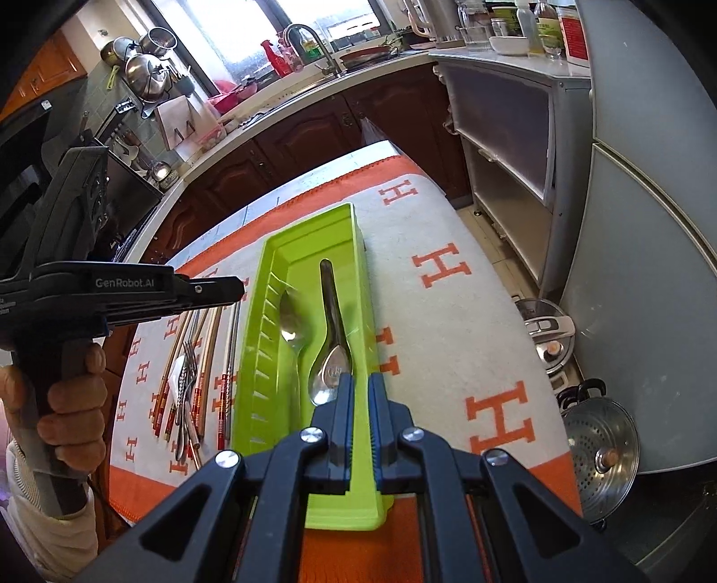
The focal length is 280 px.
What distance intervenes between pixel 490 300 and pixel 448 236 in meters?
0.089

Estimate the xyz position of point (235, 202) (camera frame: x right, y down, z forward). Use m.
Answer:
(-0.527, -0.454, 1.017)

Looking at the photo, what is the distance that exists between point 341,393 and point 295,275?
0.808ft

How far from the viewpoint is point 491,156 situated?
0.645 metres

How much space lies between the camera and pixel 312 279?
0.312 m

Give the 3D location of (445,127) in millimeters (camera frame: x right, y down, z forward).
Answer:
(335, -713, 863)

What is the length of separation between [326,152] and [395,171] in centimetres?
69.2

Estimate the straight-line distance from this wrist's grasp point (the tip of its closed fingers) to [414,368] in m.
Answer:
0.091

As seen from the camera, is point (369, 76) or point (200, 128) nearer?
point (369, 76)

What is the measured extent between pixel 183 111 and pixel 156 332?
3.923 ft

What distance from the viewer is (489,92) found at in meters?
0.491

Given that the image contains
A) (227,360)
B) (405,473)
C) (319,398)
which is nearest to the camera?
(405,473)

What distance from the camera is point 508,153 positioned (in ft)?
1.891

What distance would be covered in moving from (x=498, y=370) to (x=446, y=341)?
49mm

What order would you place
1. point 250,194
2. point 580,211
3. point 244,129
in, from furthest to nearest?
1. point 250,194
2. point 244,129
3. point 580,211

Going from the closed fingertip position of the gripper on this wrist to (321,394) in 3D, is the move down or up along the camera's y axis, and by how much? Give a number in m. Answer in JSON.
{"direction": "down", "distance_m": 0.032}

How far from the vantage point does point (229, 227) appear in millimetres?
529

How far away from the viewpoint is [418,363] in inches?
8.27

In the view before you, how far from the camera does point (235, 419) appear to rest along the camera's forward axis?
192mm

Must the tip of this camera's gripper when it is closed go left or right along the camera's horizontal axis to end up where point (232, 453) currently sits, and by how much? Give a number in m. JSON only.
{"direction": "left", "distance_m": 0.039}

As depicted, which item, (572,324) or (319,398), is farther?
(572,324)

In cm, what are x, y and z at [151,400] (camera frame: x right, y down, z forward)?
(-33.7, 14.8, 33.1)

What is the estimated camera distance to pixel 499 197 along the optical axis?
815 millimetres

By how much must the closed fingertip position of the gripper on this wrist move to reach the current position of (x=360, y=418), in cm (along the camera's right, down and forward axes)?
(0.0, 4.9, 7.5)

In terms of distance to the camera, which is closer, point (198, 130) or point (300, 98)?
point (300, 98)

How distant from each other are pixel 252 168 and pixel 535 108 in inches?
38.34

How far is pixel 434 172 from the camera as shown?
1030 millimetres
